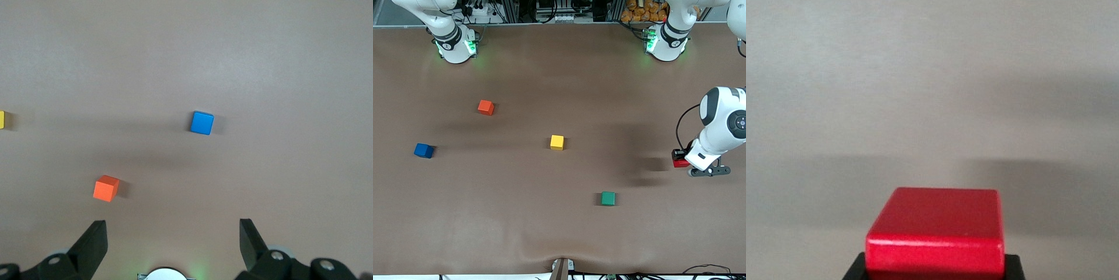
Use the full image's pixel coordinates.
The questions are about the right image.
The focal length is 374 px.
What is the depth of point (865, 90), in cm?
27.1
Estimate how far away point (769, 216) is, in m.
0.296
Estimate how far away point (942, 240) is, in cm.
13.4
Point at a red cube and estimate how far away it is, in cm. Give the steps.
Location: (935, 246)
Edge pixels: (866, 267), (1004, 272)
Size in pixels = √((1004 − 866)² + (272 − 267)²) = 138 px
Real size ≈ 5.0 cm
Depth = focal length × real size / size in pixels = 374 × 5.0 / 138 = 13.6 cm
